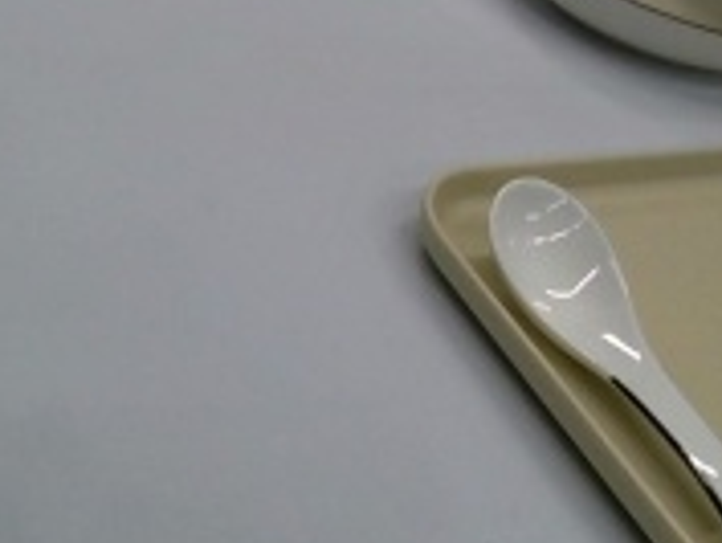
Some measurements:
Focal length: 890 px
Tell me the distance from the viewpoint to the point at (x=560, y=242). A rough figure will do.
Roughly 0.27m from the viewpoint.

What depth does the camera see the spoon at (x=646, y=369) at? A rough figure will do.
Approximately 0.25m.

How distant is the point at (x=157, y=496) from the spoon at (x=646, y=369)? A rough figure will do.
Somewhere around 0.13m.

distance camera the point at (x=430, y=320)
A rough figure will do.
0.26m or so.

